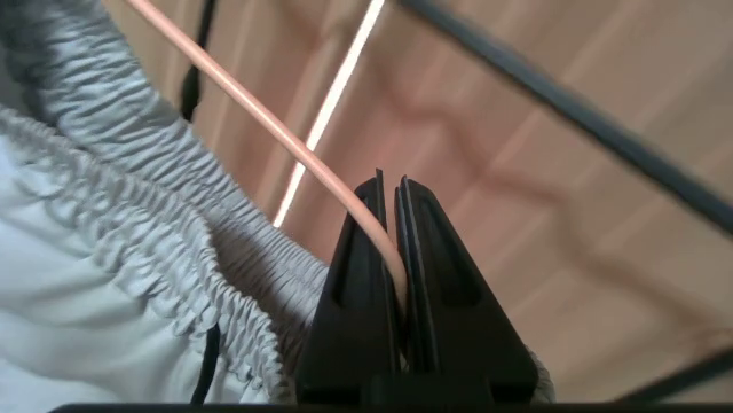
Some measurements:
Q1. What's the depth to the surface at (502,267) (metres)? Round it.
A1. Roughly 0.64 metres

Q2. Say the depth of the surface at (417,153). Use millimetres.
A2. Roughly 609 millimetres

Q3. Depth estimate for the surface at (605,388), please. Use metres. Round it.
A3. Roughly 0.68 metres

